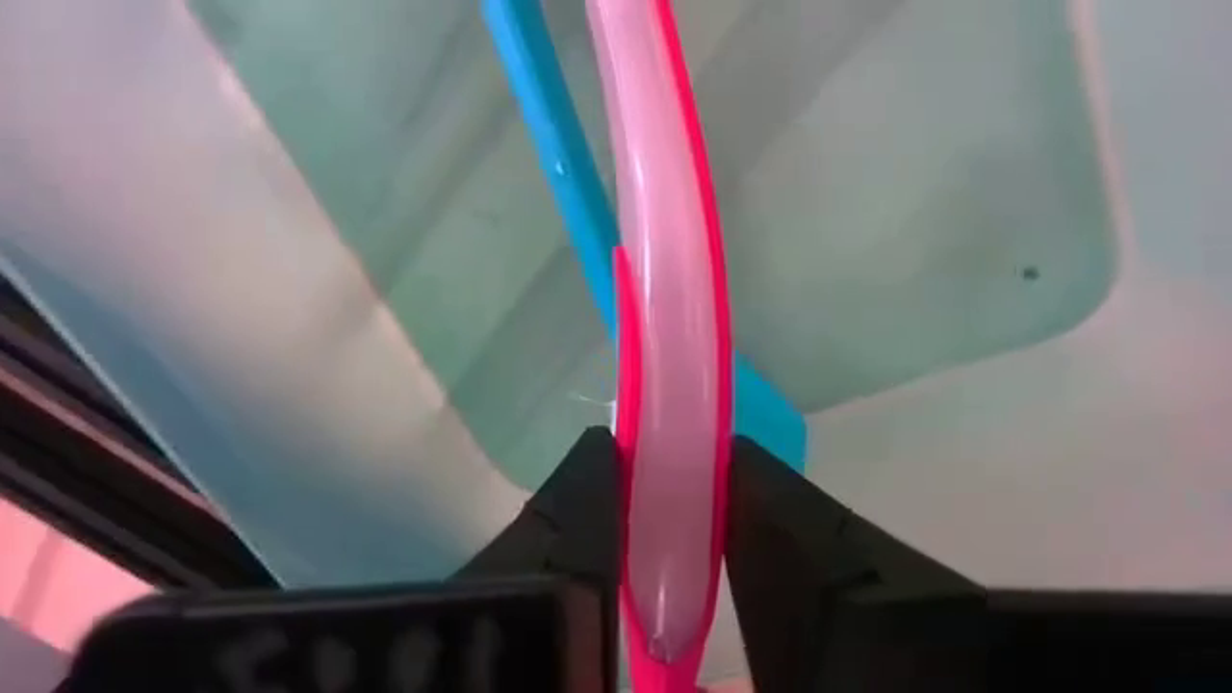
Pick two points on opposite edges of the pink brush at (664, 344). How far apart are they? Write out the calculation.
Real size ≈ 1.7 cm
Edges: (621, 347), (730, 341)
Apparent size = √((730 − 621)² + (347 − 341)²) = 109 px
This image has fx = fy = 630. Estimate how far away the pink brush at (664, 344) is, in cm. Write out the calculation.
Depth = focal length × real size / apparent size = 630 × 1.7 / 109 = 9.8 cm
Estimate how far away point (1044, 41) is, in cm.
13.8
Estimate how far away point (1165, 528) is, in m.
0.18
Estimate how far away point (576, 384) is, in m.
0.18
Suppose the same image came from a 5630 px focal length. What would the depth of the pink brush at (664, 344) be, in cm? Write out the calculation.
Depth = focal length × real size / apparent size = 5630 × 1.7 / 109 = 87.8 cm
